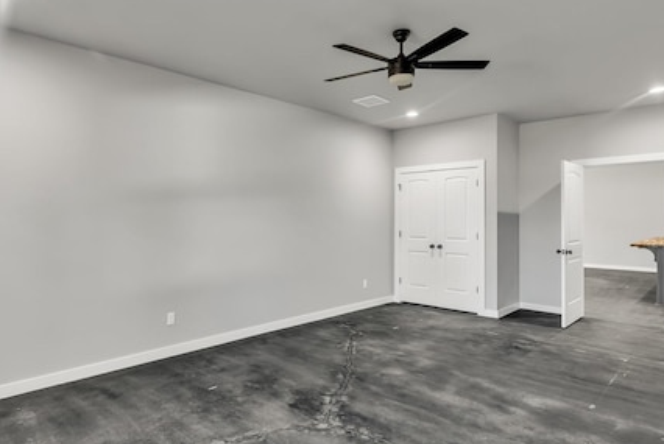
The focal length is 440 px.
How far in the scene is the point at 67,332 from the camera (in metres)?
3.43

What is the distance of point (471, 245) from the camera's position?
6.33m

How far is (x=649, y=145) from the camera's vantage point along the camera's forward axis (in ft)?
18.8

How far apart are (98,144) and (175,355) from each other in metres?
2.08

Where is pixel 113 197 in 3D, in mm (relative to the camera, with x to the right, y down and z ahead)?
(-1923, -215, 3739)

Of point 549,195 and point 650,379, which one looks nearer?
point 650,379

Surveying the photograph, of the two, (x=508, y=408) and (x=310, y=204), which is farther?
(x=310, y=204)

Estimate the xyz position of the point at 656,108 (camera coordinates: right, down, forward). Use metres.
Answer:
(3.87, -1.35, 5.70)

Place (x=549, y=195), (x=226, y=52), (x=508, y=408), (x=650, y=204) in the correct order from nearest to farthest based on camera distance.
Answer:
(x=508, y=408) < (x=226, y=52) < (x=549, y=195) < (x=650, y=204)

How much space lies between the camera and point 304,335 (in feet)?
16.4

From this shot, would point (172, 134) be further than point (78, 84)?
Yes

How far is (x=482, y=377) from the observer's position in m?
3.79

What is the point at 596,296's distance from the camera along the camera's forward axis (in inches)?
312

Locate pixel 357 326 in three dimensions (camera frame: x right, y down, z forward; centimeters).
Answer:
(30, 129, 546)

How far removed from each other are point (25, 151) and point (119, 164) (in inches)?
28.7

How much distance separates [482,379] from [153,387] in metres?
2.69

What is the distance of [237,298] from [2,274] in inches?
88.2

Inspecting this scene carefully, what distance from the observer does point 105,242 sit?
145 inches

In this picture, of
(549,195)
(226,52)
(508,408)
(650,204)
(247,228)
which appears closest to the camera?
(508,408)

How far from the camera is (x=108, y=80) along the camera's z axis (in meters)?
3.75

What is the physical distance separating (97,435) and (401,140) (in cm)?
572

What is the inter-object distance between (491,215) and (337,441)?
14.2 feet

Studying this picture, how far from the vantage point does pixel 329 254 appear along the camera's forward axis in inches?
235
